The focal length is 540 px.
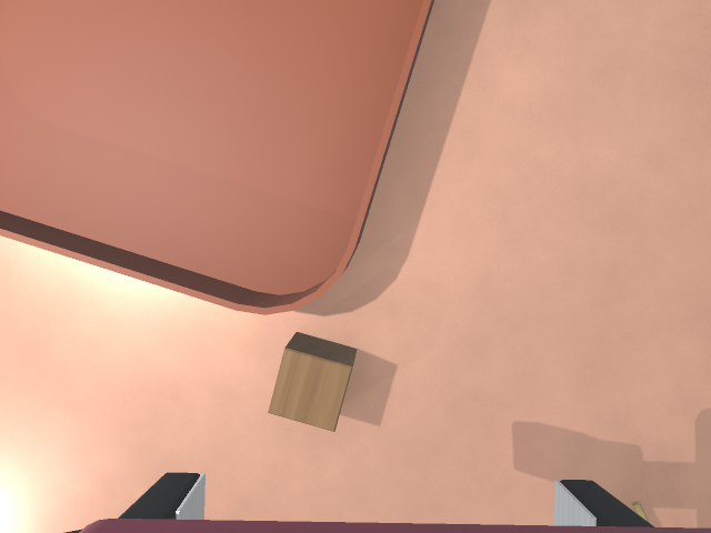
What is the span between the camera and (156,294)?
0.282m

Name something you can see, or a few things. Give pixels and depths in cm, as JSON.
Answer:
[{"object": "cube", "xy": [312, 381], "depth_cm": 24.8}]

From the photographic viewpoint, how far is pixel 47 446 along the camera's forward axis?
0.296 m

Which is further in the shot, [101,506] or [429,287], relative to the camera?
[101,506]

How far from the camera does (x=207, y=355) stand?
28.4 centimetres

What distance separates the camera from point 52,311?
0.286 meters

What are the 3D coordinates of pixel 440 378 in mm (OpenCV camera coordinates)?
(44, 58, 277)

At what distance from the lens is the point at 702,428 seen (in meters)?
0.272

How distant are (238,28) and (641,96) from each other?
0.195 meters

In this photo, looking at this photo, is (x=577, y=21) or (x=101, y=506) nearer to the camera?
(x=577, y=21)

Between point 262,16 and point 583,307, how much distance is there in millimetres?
212

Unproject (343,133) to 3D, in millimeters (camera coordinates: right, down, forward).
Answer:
(-6, -65, 263)

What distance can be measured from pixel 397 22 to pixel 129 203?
0.524 ft

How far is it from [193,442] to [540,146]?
23.6cm

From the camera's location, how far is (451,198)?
0.873ft

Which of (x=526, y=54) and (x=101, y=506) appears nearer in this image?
(x=526, y=54)

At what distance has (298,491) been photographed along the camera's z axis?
28.9 centimetres

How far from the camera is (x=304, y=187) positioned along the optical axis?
26.7 centimetres
